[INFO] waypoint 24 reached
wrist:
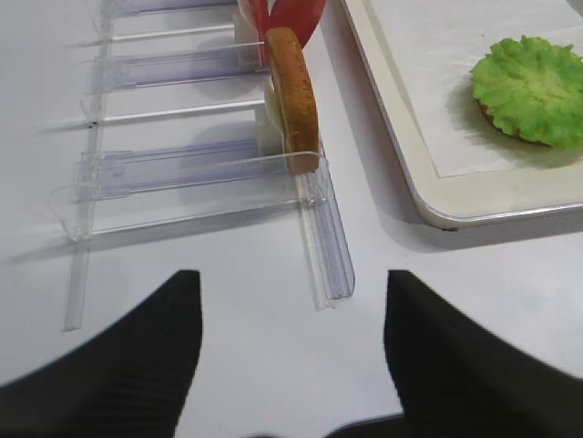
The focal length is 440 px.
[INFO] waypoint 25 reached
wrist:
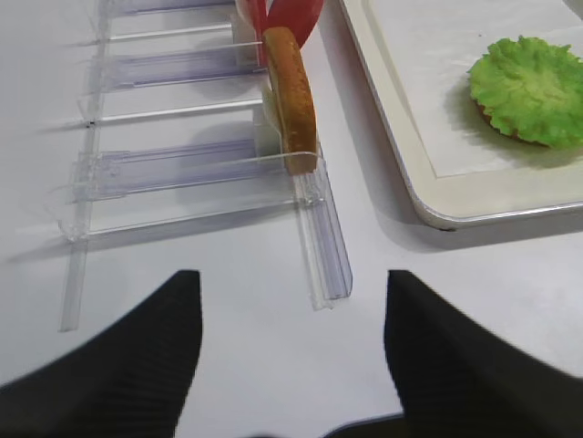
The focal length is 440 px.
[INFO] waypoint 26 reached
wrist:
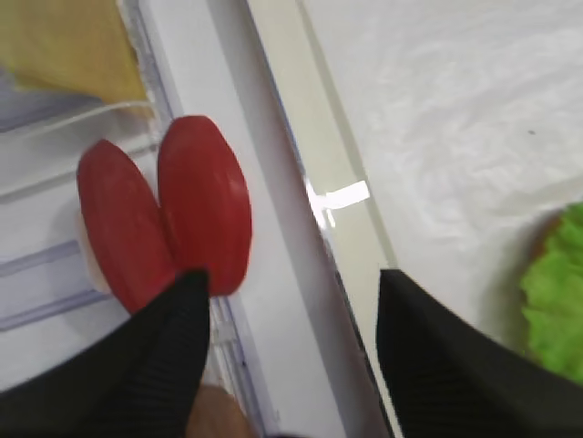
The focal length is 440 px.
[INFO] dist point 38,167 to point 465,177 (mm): 237
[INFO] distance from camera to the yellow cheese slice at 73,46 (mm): 203
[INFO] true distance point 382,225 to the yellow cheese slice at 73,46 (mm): 172
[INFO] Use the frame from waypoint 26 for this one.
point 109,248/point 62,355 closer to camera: point 109,248
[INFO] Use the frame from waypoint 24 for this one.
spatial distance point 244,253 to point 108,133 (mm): 162
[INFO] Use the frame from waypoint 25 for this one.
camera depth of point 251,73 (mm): 408
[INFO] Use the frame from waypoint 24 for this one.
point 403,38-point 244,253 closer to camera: point 244,253
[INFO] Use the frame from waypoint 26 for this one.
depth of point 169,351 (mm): 87
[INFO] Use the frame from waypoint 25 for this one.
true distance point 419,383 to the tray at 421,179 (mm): 242
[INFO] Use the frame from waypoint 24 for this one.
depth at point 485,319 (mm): 278
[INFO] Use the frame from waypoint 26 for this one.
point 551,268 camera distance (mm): 214
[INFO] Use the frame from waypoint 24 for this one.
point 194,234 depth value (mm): 315
